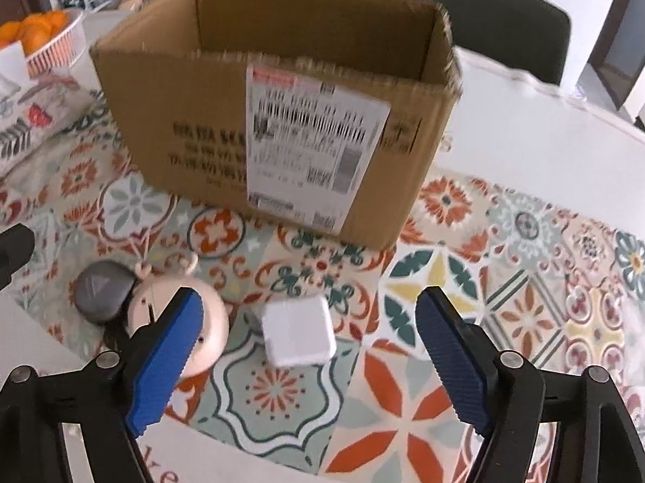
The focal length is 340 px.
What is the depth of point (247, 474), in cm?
16.5
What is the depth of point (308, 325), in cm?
20.4
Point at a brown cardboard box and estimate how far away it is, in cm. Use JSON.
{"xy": [172, 67], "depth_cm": 17.2}
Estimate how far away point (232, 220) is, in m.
0.285
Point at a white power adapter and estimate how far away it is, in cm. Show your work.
Position in the image: (299, 332)
Edge pixels: (263, 336), (332, 327)
Span in pixels = √((332 - 263)² + (336 - 327)²) = 70 px
Actual span ≈ 4.4 cm
Distance from the camera = focal length · actual span / span in pixels = 340 · 4.4 / 70 = 21.4 cm
